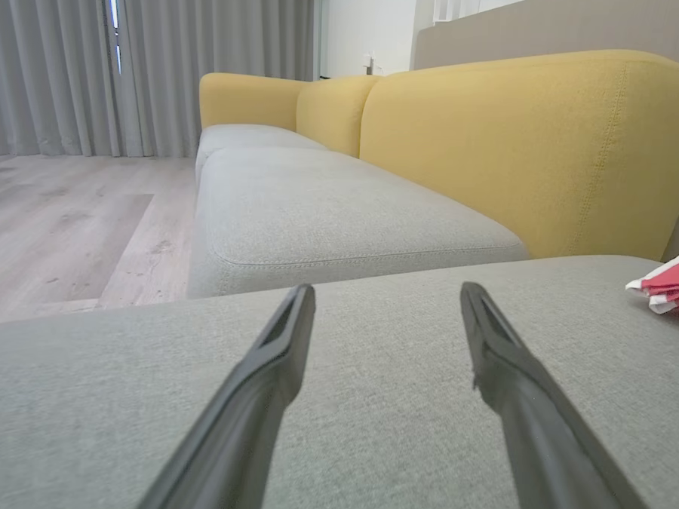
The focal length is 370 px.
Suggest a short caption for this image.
Gripper over a grey and yellow sofa
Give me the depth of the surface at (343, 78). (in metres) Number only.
1.82
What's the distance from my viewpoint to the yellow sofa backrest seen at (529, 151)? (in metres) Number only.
0.68
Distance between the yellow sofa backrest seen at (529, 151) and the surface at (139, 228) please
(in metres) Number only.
1.45
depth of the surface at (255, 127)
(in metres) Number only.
2.24
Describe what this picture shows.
Two dark gripper fingers reach over a grey sofa seat, with a yellow backrest behind it, a red and white item at the right edge, and grey curtains in the background.
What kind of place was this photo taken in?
It looks like an indoor living area with a sofa, a light wood-look floor and long curtains.
